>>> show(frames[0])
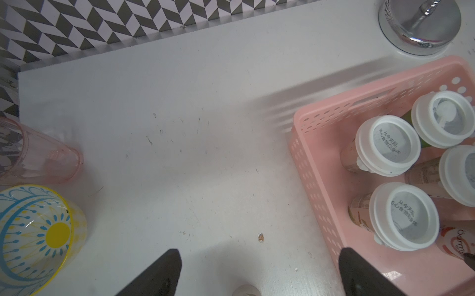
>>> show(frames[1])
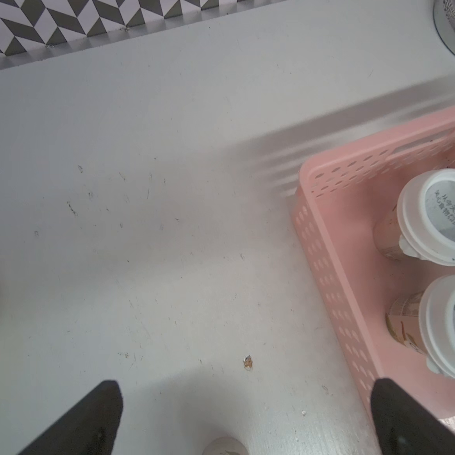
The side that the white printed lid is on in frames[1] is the right.
